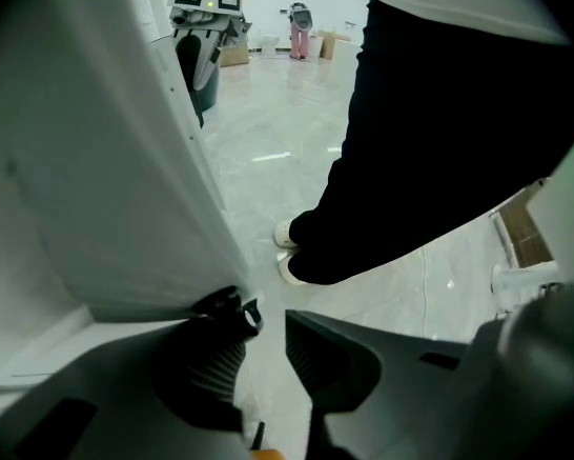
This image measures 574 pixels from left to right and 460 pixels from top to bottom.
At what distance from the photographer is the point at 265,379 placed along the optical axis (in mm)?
450

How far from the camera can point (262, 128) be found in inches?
41.29

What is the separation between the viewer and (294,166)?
2.951 ft

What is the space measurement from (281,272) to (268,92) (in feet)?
6.07

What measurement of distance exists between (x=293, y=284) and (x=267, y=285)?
105mm

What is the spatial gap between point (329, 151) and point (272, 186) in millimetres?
510

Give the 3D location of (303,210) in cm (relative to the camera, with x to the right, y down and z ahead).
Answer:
(8.0, -9.8, 77.5)

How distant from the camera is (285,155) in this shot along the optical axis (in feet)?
3.08

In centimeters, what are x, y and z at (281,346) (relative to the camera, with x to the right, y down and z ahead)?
(-1.2, 43.6, 51.2)

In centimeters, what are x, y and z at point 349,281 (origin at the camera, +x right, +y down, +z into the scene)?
(27.0, 21.8, 64.8)

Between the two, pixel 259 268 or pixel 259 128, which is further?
pixel 259 128

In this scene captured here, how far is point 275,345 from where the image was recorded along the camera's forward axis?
512 mm

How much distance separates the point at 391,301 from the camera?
62.7 cm

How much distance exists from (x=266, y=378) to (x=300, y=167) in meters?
1.02

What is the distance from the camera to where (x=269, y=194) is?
2.606 feet

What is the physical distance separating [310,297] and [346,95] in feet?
7.45

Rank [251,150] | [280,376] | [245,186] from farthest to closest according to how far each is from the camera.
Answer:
[251,150], [245,186], [280,376]

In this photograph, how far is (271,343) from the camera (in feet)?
1.69

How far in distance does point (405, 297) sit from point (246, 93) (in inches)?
84.59

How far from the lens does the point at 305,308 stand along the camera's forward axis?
1.917ft

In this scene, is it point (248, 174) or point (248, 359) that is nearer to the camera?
point (248, 359)

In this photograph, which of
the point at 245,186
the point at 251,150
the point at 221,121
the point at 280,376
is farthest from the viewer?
the point at 221,121
